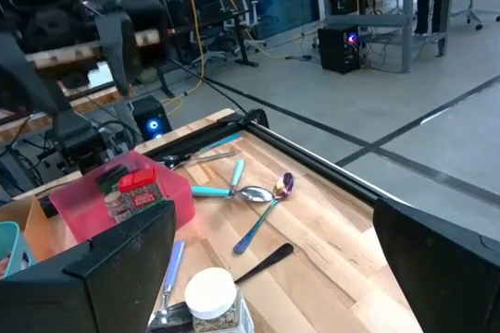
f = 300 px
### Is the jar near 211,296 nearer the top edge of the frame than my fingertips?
no

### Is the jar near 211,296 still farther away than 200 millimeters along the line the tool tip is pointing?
no

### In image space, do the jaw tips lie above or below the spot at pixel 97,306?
above

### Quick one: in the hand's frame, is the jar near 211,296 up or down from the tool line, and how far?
down 142 millimeters

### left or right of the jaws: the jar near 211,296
left

